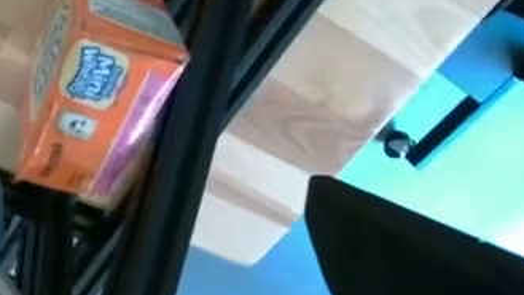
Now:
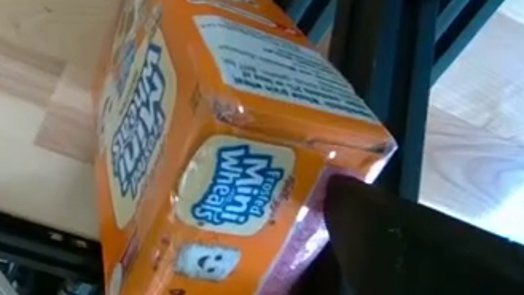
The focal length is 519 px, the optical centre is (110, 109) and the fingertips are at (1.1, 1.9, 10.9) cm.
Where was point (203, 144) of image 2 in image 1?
[73, 45]
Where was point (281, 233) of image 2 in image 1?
[122, 112]
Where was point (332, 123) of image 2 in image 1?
[152, 43]
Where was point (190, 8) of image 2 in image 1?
out of view
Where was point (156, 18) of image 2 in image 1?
out of view
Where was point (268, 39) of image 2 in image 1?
out of view
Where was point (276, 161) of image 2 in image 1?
[117, 61]
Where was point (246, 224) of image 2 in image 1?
[100, 101]
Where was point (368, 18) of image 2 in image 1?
[208, 0]
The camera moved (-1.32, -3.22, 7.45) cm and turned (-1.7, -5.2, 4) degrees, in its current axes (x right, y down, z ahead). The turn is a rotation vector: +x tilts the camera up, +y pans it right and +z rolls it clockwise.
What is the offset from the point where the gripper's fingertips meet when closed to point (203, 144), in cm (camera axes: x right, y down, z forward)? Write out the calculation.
Match in image 1: (73, 45)
Lens distortion: small
Without the rotation = (73, 45) rotated by (1.7, 5.2, -4) degrees = (115, 31)
Shift in y = 31 - 144 = -113 px
Pixels from centre = 31 - 109 = -78 px
Depth = (focal length * move down - pixels from centre * move ahead) / shift = (519 * (-3.22) - (-78) * 7.45) / (-113) = (-1671.18 - (-581.1)) / (-113) = -1090.08 / (-113) = 9.6 cm
Right of the camera = (x - centre x) * depth / focal length = (203 - 110) * 9.6 / 519 = 1.7 cm
Down from the camera = (y - centre y) * depth / focal length = (144 - 109) * 9.6 / 519 = 0.6 cm
From the fingertips = (right, down, depth) - fingertips = (1.7, 0.6, 9.6) - (1.1, 1.9, 10.9) = (0.6, -1.3, -1.3) cm
Between the fingers? maybe
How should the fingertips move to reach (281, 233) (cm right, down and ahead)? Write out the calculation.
Match in image 1: (122, 112)
Lens distortion: small
Without the rotation = (122, 112) rotated by (1.7, 5.2, -4) degrees = (169, 94)
Shift in y = 94 - 233 = -139 px
Pixels from centre = 94 - 109 = -15 px
Depth = (focal length * move down - pixels from centre * move ahead) / shift = (519 * (-3.22) - (-15) * 7.45) / (-139) = (-1671.18 - (-111.75)) / (-139) = -1559.43 / (-139) = 11.2 cm
Right of the camera = (x - centre x) * depth / focal length = (281 - 110) * 11.2 / 519 = 3.7 cm
Down from the camera = (y - centre y) * depth / focal length = (233 - 109) * 11.2 / 519 = 2.7 cm
From the fingertips = (right, down, depth) - fingertips = (3.7, 2.7, 11.2) - (1.1, 1.9, 10.9) = (2.6, 0.8, 0.3) cm
Between the fingers? maybe
